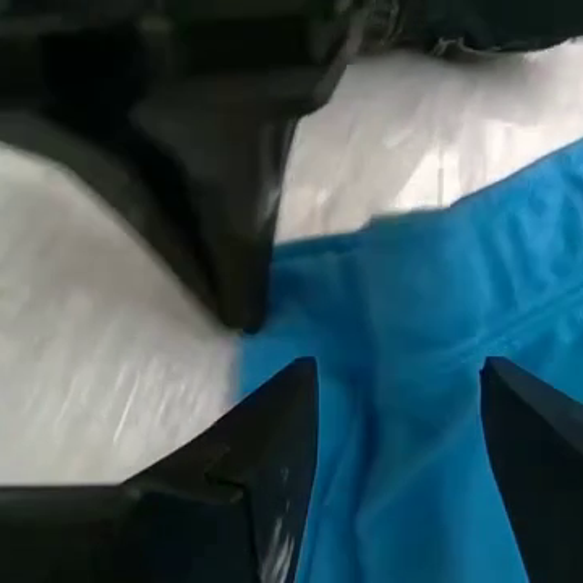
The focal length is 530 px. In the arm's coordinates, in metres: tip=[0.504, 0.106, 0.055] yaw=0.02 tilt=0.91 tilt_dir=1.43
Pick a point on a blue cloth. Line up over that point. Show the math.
Blue cloth: at (549, 276)
Spot straight below the gripper: (374, 415)
Error right in the picture ≈ 0.039 m
Error up in the picture ≈ 0.029 m
Picture right, in the arm's axes = (cos(yaw), sin(yaw)) = (cos(0.02), sin(0.02)) = (1.000, 0.020)
Picture up, in the arm's axes = (-sin(yaw), cos(yaw)) = (-0.020, 1.000)
Move = error right × picture right + error up × picture up = 0.039 × (1.000, 0.020) + 0.029 × (-0.020, 1.000) = (0.038, 0.030) m
Goal = tip + move = (0.504, 0.106) + (0.038, 0.030) = (0.542, 0.136) m
Length of the move = √(0.038² + 0.030²) = 0.048 m
Lined up to begin with (within 0.02 m)? 0.048 ≥ 0.02, so no
